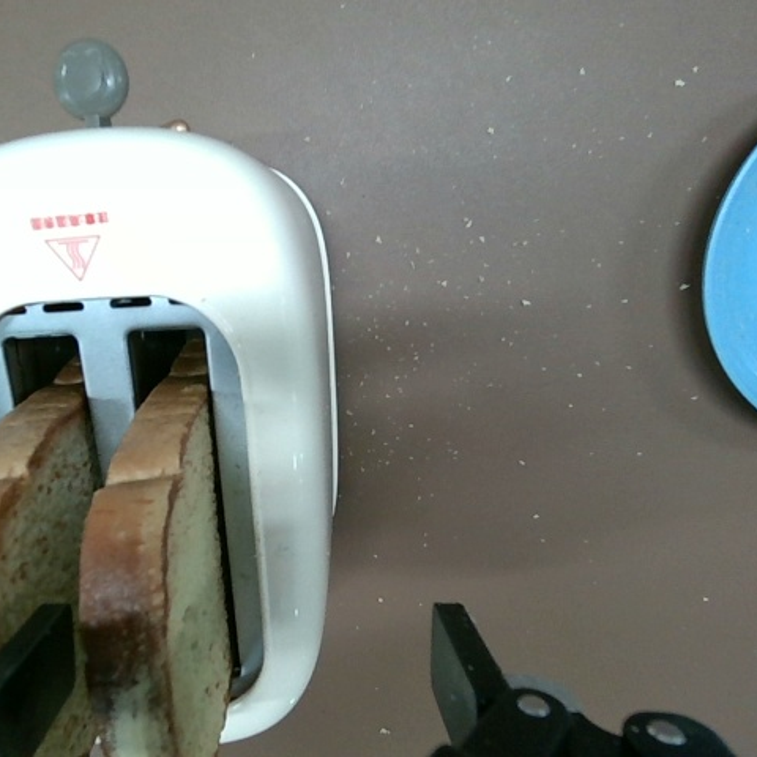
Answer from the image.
Input: Which image half, right or left, should the arm drop a lid in so it is on the other side from the slice at column 152, row 579? Return JSON.
Output: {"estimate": "right"}
Input: If the blue plate at column 748, row 267 were shoved to the right across the picture, would it head toward the middle or the edge? Return JSON.
Output: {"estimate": "the edge"}
